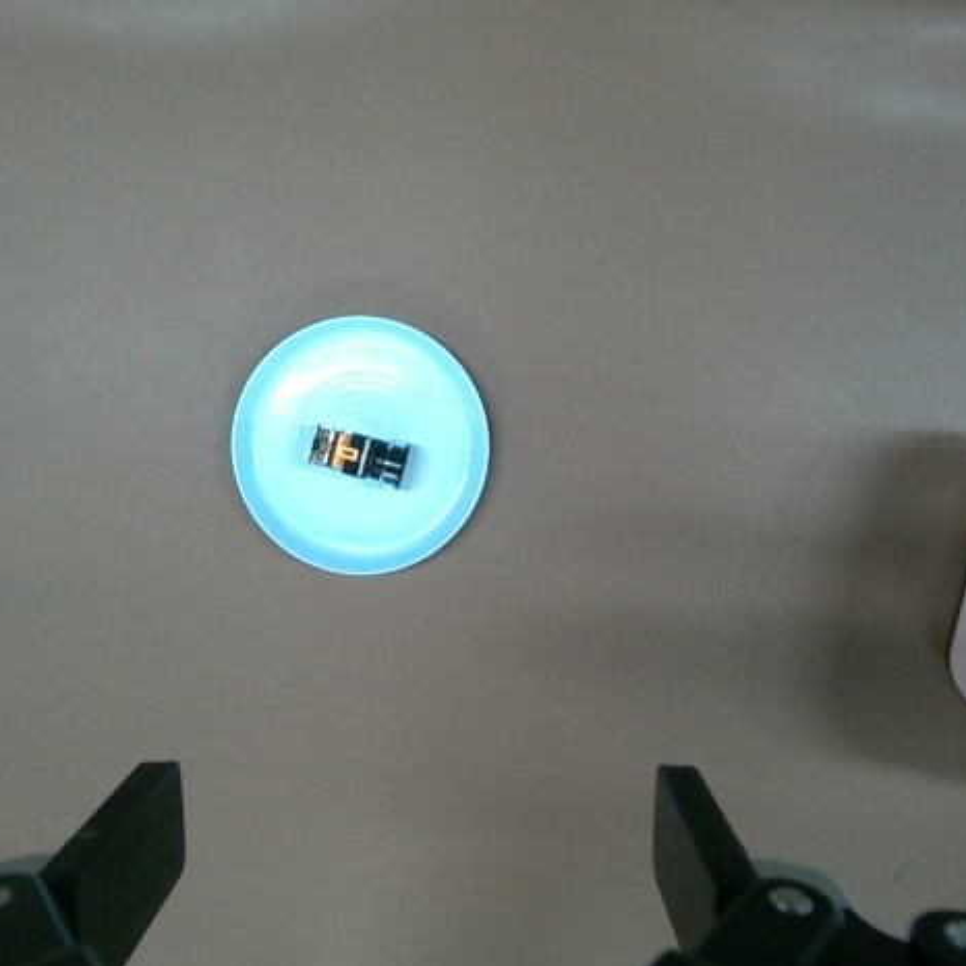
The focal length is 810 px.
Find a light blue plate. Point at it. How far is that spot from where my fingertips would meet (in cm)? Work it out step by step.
Where the fingertips would meet: at (418, 810), depth ≈ 16.4 cm
Light blue plate: at (372, 378), depth ≈ 58.5 cm
Forward = object depth - fingertip depth = 58.5 - 16.4 = 42.1 cm
Right of the fingertips ≈ -6.0 cm
Down from the fingertips ≈ -15.5 cm
Total distance = √(forward² + right² + down²) = √(42.1² + (-6.0)² + (-15.5)²) = 45.3 cm
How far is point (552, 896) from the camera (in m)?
0.63
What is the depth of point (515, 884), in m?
0.63
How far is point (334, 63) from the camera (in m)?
0.57
